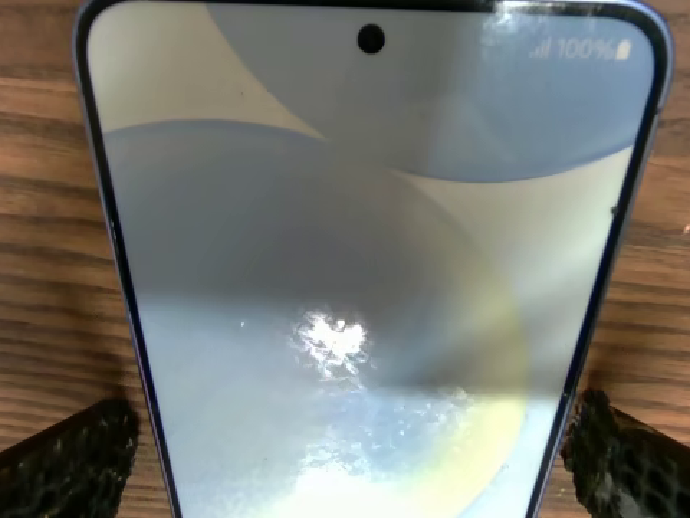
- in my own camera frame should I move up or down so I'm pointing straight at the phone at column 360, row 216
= up
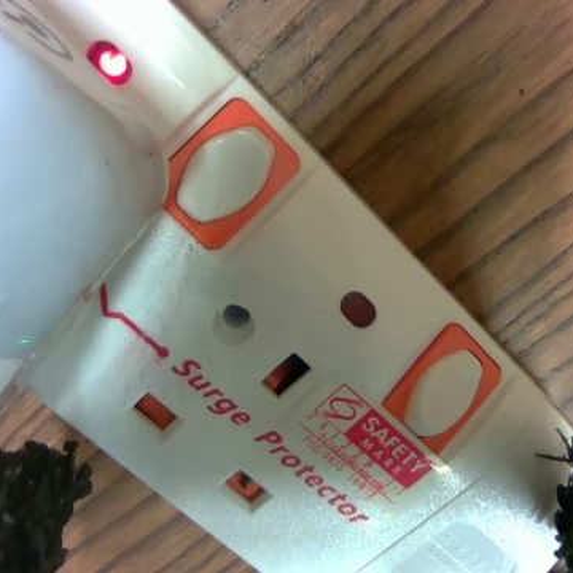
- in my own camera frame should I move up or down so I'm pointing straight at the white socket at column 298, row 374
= up
